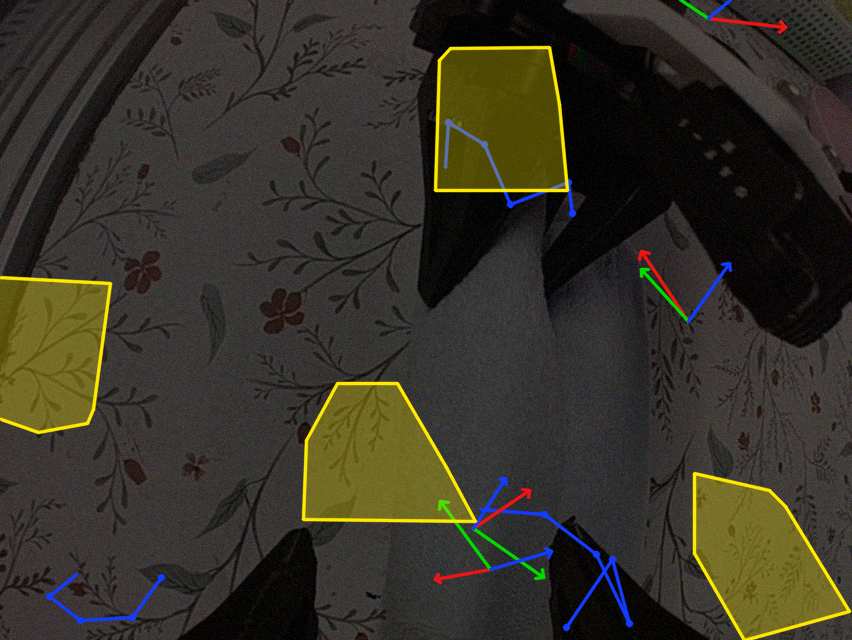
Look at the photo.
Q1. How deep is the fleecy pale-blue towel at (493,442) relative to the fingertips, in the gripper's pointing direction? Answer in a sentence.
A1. The fleecy pale-blue towel at (493,442) is 0.04 m ahead.

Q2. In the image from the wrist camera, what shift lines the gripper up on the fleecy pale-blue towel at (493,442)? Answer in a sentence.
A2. Slide 0.02 m to the right and 0.00 m up.

